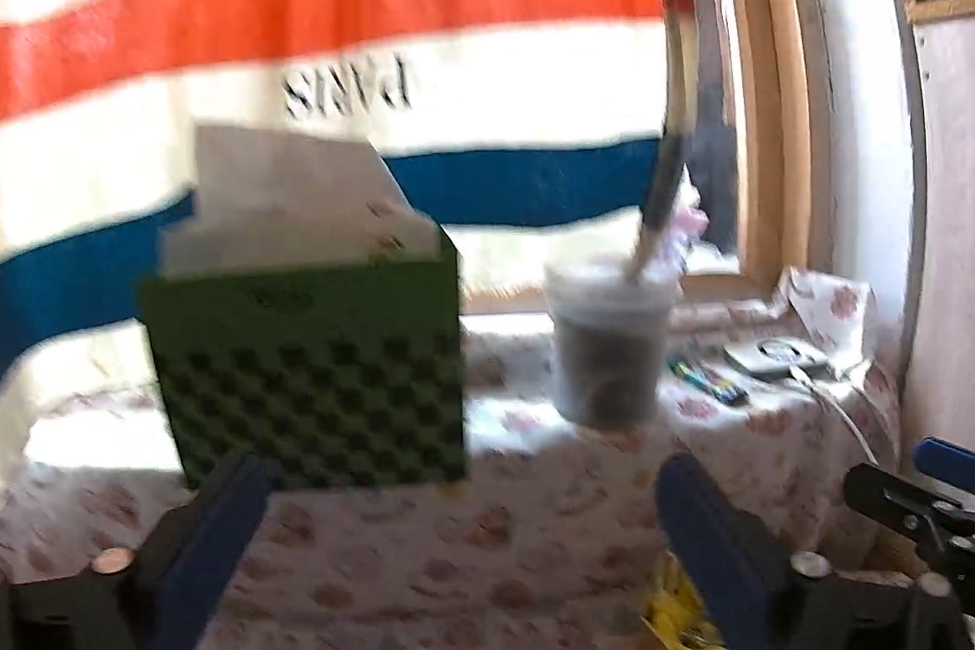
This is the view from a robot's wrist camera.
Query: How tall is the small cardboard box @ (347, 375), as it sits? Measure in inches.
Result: 10 inches.
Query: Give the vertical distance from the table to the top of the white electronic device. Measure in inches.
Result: 7 inches.
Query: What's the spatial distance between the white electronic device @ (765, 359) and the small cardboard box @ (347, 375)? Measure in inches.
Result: 14 inches.
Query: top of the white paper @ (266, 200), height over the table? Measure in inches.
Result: 13 inches.
